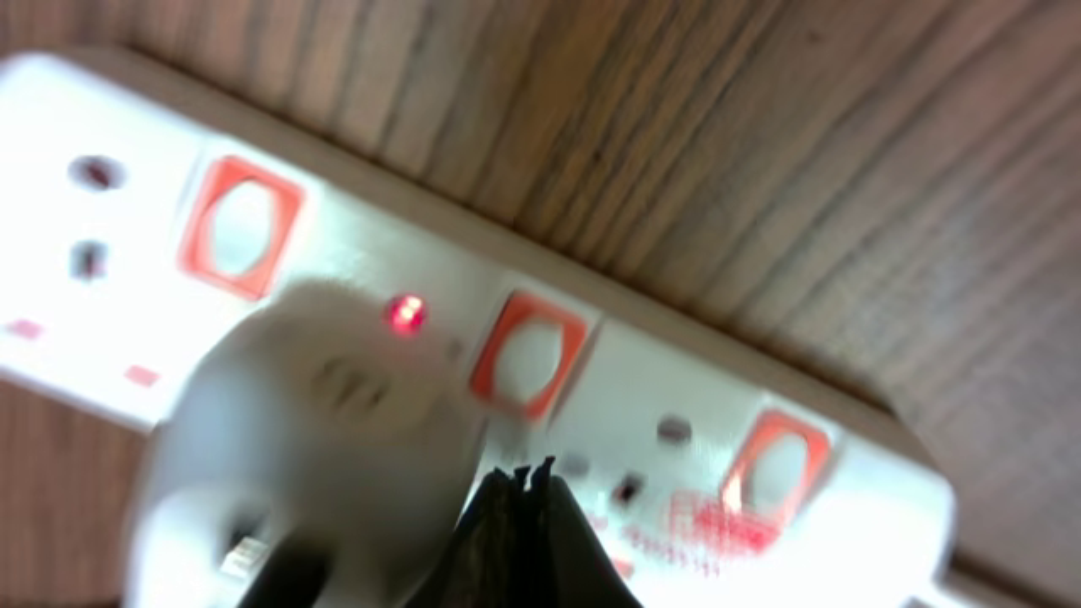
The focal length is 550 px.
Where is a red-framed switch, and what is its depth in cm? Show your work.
Location: (249, 201)
Endpoints: (216, 284), (262, 169)
Size in the image = √((262 - 216)² + (284 - 169)²) = 124 px
True size ≈ 2.2 cm
Depth = focal length × true size / size in the image = 550 × 2.2 / 124 = 9.8 cm
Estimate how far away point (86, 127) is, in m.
0.09
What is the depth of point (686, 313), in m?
0.12
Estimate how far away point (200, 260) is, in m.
0.09
